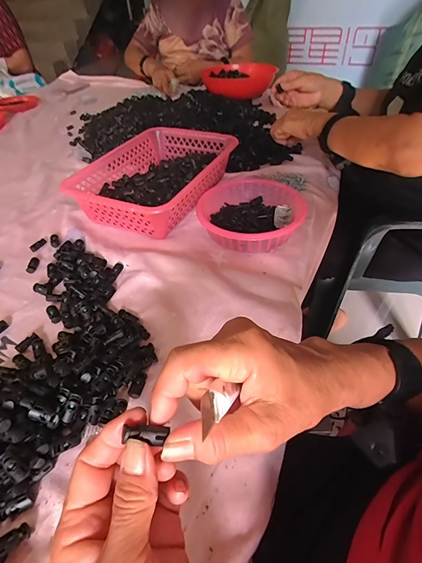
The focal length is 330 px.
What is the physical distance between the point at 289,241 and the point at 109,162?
367 millimetres

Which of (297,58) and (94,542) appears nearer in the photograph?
(94,542)

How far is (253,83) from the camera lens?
990 mm

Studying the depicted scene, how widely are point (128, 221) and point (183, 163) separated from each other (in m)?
0.18

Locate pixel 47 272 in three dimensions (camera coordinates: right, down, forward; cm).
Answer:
(-24.3, -1.3, 49.0)

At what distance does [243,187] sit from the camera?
585mm

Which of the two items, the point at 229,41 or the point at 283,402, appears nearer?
the point at 283,402

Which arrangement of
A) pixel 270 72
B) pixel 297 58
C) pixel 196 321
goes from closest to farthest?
1. pixel 196 321
2. pixel 270 72
3. pixel 297 58

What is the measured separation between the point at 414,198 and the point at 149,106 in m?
0.62

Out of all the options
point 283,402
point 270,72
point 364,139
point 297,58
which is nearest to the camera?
point 283,402

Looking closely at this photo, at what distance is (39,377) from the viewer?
1.095 feet

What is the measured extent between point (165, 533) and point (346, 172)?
0.63 meters

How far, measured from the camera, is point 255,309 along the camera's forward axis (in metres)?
0.43

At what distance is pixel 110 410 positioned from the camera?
331 millimetres

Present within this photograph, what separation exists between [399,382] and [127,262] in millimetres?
374

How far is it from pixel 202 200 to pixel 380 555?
479 millimetres

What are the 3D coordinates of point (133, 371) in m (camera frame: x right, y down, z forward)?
(-0.084, 0.098, 0.359)

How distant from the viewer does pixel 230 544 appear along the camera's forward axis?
0.840 ft

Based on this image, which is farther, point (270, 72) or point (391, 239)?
point (270, 72)

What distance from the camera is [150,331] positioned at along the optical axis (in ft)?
1.35

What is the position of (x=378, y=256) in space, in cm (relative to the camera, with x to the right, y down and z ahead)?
(32.1, -4.7, 62.9)

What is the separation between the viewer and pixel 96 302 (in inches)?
17.35

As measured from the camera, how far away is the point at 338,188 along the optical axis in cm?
65.3
